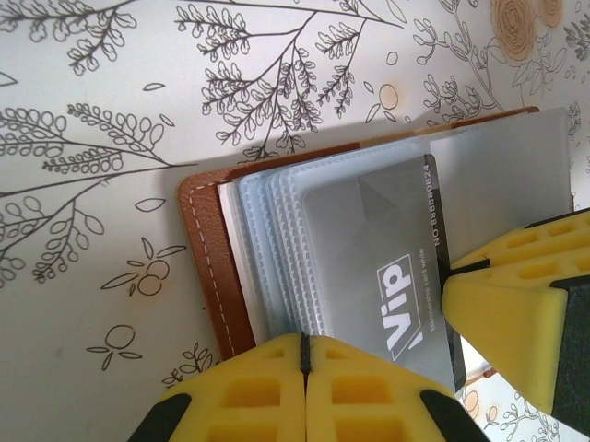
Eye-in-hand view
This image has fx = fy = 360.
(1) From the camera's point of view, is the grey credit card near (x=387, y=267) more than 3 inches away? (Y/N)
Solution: Y
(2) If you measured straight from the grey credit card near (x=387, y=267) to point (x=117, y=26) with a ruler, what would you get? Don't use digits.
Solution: Four inches
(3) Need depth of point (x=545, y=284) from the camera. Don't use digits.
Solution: Four inches
